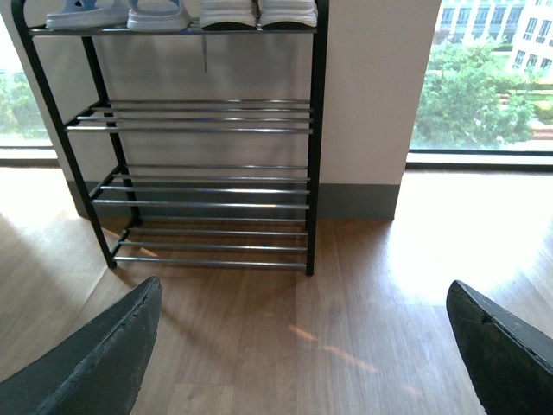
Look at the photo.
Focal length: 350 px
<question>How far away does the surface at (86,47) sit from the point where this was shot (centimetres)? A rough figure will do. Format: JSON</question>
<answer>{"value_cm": 76}</answer>
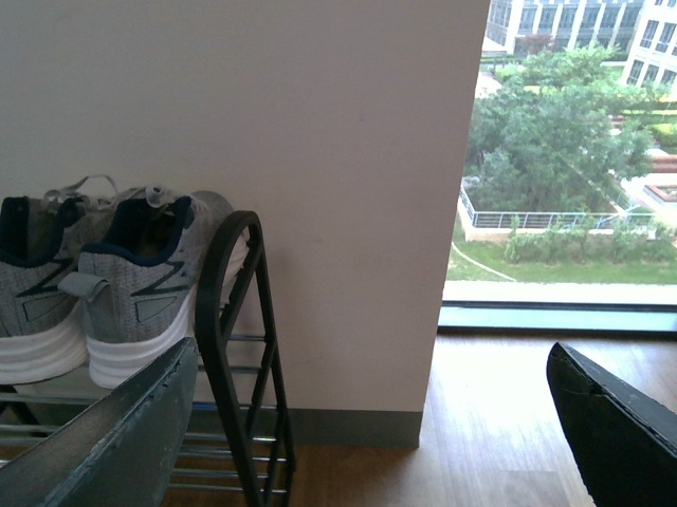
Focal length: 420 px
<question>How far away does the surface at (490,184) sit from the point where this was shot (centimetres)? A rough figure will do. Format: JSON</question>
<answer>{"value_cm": 87}</answer>
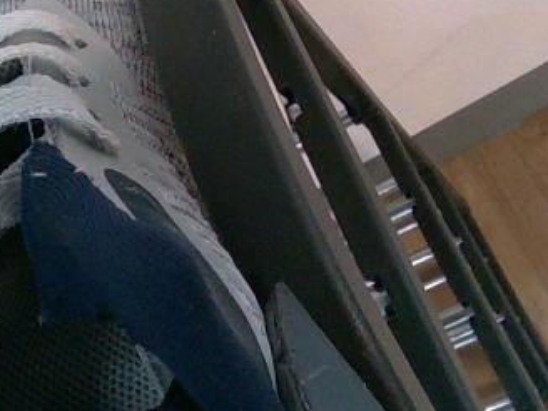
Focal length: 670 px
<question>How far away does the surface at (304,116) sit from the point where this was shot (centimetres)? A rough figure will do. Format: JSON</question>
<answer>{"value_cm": 17}</answer>
